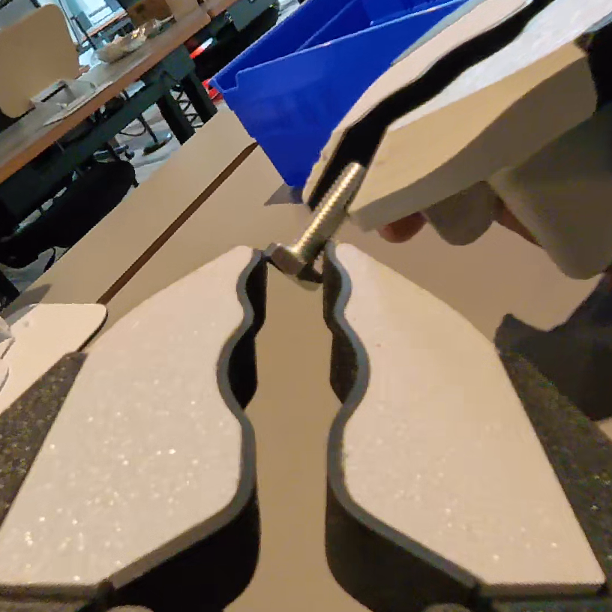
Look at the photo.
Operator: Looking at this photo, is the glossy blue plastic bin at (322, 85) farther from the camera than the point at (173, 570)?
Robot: Yes.
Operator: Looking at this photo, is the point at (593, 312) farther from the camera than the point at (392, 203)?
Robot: Yes.
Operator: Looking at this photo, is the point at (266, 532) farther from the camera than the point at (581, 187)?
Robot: Yes.
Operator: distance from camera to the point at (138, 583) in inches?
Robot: Around 2.5 inches.
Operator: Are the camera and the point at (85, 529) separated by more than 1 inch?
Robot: Yes.
